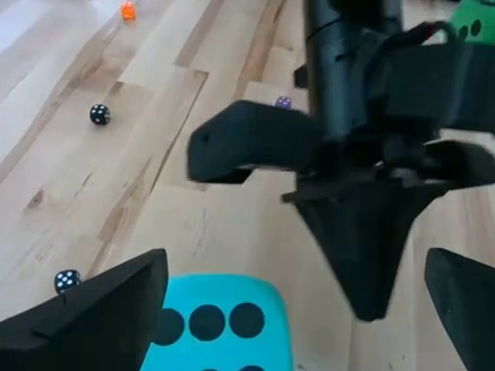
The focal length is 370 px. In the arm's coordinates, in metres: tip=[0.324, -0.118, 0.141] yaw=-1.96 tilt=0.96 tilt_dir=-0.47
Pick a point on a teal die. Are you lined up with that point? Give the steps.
Teal die: pixel (221, 353)
Where the gripper would land if lowered vertically: (256, 362)
Error right in the picture ≈ -0.023 m
Error up in the picture ≈ 0.006 m
Picture right, in the arm's axes = (cos(yaw), sin(yaw)) = (cos(-1.96), sin(-1.96)) = (-0.379, -0.925)
Picture up, in the arm's axes = (-sin(yaw), cos(yaw)) = (0.925, -0.379)
Move = error right × picture right + error up × picture up = -0.023 × (-0.379, -0.925) + 0.006 × (0.925, -0.379) = (0.014, 0.019) m
Target = tip + move = (0.324, -0.118) + (0.014, 0.019) = (0.338, -0.099) m
Distance to move = √(0.014² + 0.019²) = 0.024 m
Lined up (within 0.02 m)? 0.024 ≥ 0.02, so no
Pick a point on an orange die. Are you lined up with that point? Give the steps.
Orange die: pixel (128, 18)
Where the gripper would land if lowered vertically: (256, 362)
Error right in the picture ≈ -0.163 m
Error up in the picture ≈ 0.388 m
Picture right, in the arm's axes = (cos(yaw), sin(yaw)) = (cos(-1.96), sin(-1.96)) = (-0.379, -0.925)
Picture up, in the arm's axes = (-sin(yaw), cos(yaw)) = (0.925, -0.379)
Move = error right × picture right + error up × picture up = -0.163 × (-0.379, -0.925) + 0.388 × (0.925, -0.379) = (0.421, 0.004) m
Target = tip + move = (0.324, -0.118) + (0.421, 0.004) = (0.745, -0.114) m
Distance to move = √(0.421² + 0.004²) = 0.421 m
Lined up (within 0.02 m)? 0.421 ≥ 0.02, so no
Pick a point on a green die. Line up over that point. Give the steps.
Green die: pixel (491, 24)
Where the gripper would land if lowered vertically: (256, 362)
Error right in the picture ≈ 0.242 m
Error up in the picture ≈ 0.329 m
Picture right, in the arm's axes = (cos(yaw), sin(yaw)) = (cos(-1.96), sin(-1.96)) = (-0.379, -0.925)
Picture up, in the arm's axes = (-sin(yaw), cos(yaw)) = (0.925, -0.379)
Move = error right × picture right + error up × picture up = 0.242 × (-0.379, -0.925) + 0.329 × (0.925, -0.379) = (0.213, -0.349) m
Target = tip + move = (0.324, -0.118) + (0.213, -0.349) = (0.537, -0.467) m
Distance to move = √(0.213² + (-0.349)²) = 0.409 m
Lined up before moving (within 0.02 m)? 0.409 ≥ 0.02, so no
